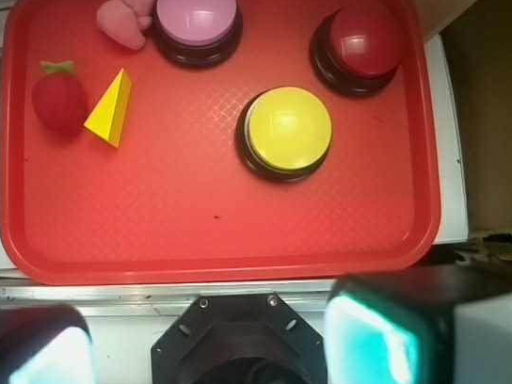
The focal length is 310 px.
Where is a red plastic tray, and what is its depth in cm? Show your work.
Location: (210, 237)
Opposite edges: (0, 133), (433, 133)
Size in pixels = 433 − 0 = 433 px
Actual size ≈ 41.0 cm
Distance from the camera = focal length × actual size / size in pixels = 310 × 41.0 / 433 = 29.4 cm
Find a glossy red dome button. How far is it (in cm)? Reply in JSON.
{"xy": [363, 40], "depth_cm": 26.8}
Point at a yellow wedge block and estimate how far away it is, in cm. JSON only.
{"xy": [111, 109], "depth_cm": 26.1}
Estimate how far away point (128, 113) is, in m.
0.292
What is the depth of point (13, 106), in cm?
28.1
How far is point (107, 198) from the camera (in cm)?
29.0
